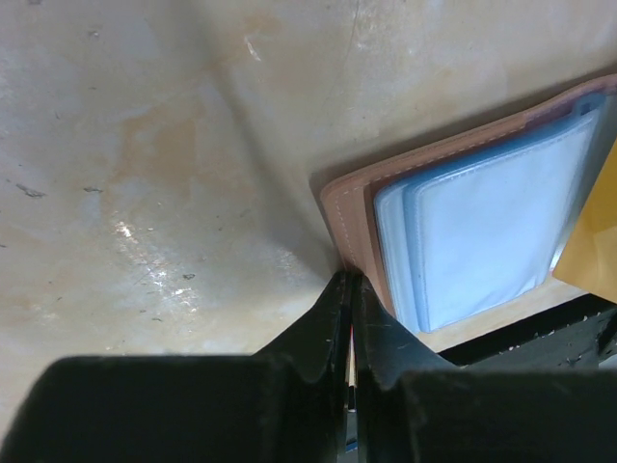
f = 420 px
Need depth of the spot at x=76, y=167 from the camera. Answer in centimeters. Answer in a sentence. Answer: Along the camera's viewing axis, the spot at x=76, y=167 is 9.2 cm out.
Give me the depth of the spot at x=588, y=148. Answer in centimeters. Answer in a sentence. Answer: From the lens, the spot at x=588, y=148 is about 11.7 cm away.
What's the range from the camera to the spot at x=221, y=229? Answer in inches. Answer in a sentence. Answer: The depth of the spot at x=221, y=229 is 4.6 in.
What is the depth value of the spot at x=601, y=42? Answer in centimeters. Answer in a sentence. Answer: Measured from the camera, the spot at x=601, y=42 is 10.2 cm away.
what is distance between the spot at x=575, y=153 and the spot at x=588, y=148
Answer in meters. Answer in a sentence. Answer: The vector from the spot at x=575, y=153 to the spot at x=588, y=148 has a length of 0.005 m.
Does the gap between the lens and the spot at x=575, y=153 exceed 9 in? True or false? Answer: false
